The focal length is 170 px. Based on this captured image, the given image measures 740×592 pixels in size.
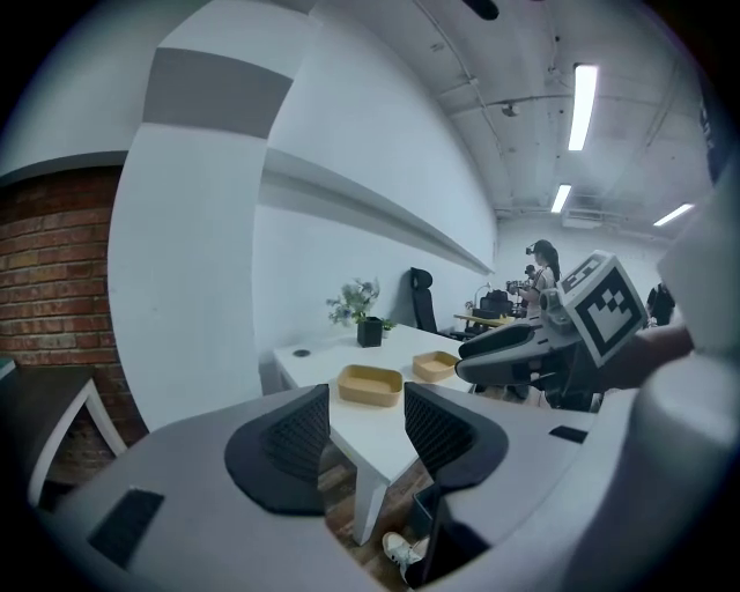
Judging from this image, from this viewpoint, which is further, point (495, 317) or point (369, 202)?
point (495, 317)

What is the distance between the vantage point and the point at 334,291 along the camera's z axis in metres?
0.89

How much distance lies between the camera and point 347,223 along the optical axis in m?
0.90

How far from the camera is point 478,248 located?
2465 mm

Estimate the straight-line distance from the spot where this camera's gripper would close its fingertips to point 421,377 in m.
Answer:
0.48

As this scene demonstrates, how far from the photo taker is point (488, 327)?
181.0cm

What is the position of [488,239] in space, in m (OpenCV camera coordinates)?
(2.483, -1.185, 3.149)

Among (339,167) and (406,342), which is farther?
(406,342)

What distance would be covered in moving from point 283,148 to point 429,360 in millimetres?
929

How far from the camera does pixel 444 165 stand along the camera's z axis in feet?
4.60

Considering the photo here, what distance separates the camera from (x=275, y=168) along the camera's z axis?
21.90 inches

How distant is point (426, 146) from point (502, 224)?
4.51m

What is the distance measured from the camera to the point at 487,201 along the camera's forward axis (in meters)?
3.08

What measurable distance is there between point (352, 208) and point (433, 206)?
732 mm

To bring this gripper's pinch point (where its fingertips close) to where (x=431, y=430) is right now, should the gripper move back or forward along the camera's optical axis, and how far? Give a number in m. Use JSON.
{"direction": "back", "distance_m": 0.046}

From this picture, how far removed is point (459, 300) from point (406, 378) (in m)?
2.27

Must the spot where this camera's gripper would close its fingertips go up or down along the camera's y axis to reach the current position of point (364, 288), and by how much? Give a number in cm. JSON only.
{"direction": "up", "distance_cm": 8.5}

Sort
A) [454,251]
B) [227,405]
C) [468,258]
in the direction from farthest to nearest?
1. [468,258]
2. [454,251]
3. [227,405]

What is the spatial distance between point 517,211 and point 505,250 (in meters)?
1.12

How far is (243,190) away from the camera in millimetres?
389

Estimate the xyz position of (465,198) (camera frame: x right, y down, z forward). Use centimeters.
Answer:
(121.4, -124.8, 188.4)

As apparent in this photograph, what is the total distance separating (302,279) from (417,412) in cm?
76.5

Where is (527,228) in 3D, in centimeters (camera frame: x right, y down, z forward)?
(421.9, -182.3, 354.4)

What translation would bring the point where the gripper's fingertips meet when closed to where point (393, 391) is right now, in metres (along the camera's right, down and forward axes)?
(0.059, 0.208, 0.334)

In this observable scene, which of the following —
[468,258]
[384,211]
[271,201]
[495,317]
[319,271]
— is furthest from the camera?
[468,258]

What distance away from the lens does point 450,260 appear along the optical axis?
2.00 m
